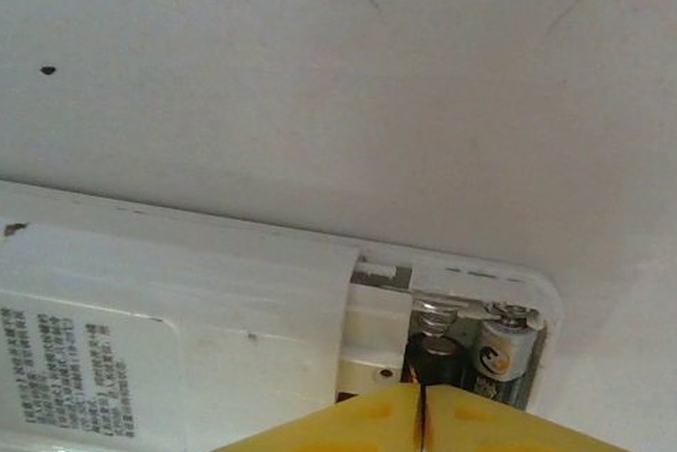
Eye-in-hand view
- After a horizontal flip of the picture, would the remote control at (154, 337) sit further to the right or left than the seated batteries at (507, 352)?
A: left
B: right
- B
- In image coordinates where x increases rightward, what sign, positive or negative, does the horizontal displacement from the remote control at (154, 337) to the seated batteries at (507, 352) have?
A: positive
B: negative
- A
